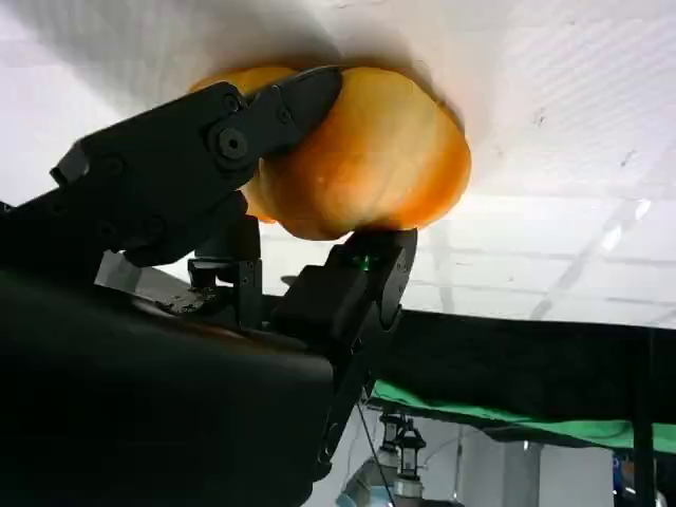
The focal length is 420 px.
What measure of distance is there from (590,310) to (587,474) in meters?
1.306

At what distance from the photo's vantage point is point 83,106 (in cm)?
19.1

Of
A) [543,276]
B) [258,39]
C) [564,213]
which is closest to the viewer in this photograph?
[258,39]

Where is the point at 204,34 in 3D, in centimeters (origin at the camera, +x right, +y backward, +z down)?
(-4.5, -13.8, -7.5)

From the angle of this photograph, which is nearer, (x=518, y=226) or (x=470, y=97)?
(x=470, y=97)

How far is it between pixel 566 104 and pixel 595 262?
15.9 cm

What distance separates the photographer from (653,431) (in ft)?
2.073

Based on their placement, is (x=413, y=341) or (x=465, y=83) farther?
(x=413, y=341)

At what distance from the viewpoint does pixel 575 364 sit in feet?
2.230

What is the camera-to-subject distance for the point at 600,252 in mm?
245

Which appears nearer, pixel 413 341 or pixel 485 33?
pixel 485 33

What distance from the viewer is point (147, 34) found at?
0.467 feet

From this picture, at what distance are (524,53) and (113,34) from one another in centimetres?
13.8

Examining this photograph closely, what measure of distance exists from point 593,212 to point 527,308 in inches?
8.12

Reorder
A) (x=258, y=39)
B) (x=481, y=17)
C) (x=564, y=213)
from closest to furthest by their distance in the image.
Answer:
(x=481, y=17) < (x=258, y=39) < (x=564, y=213)

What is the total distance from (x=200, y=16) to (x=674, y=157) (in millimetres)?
175

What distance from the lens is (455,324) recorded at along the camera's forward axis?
738 millimetres

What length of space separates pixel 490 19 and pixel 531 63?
0.021 metres

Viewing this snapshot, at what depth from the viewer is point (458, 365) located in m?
0.714

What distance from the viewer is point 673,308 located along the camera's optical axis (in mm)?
320

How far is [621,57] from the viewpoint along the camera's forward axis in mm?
116

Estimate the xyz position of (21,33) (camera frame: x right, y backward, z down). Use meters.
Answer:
(-0.118, -0.153, -0.084)

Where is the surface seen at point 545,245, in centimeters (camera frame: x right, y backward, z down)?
(12.5, -24.9, -0.7)
